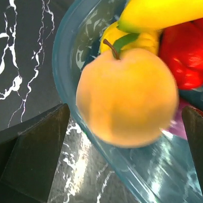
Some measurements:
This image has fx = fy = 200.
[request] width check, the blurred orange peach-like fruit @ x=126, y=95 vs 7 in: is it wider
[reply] no
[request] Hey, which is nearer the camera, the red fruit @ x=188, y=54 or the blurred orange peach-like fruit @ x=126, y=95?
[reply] the blurred orange peach-like fruit
